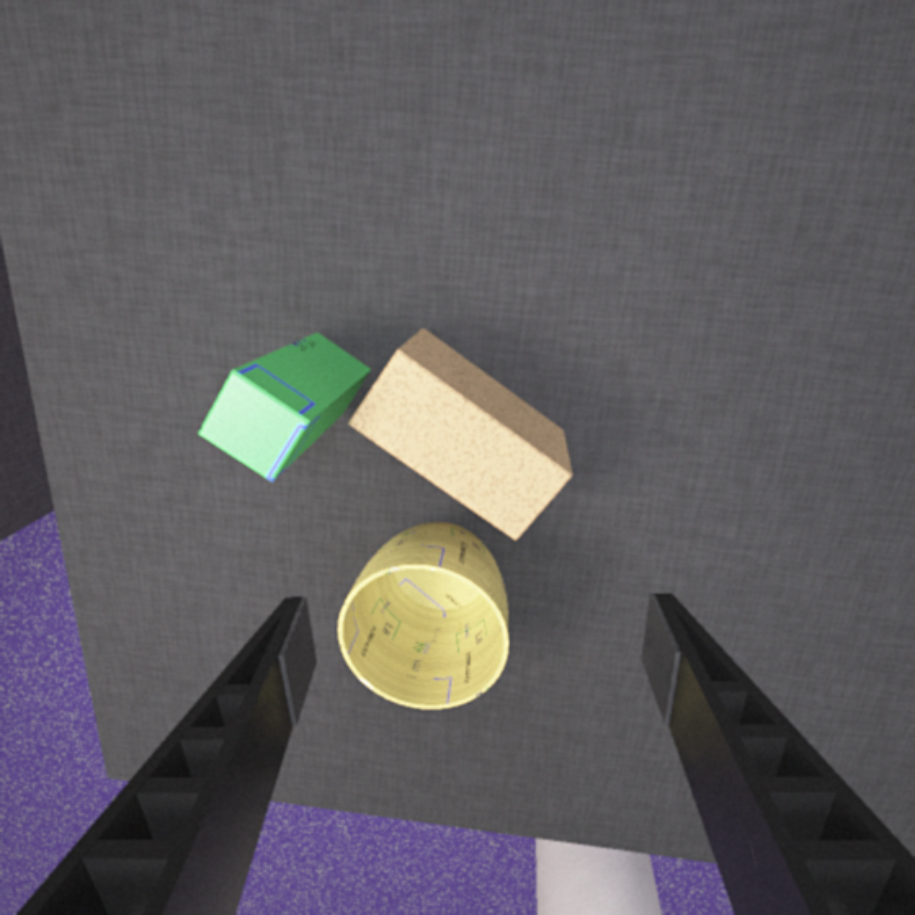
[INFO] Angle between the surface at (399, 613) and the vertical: 18 deg
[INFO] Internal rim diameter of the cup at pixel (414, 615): 6 centimeters
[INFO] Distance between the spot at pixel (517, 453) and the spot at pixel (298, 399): 8 centimeters
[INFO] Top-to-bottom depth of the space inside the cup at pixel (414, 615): 5 centimeters
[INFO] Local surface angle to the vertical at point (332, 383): 0 deg
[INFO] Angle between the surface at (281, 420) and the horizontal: 0 deg
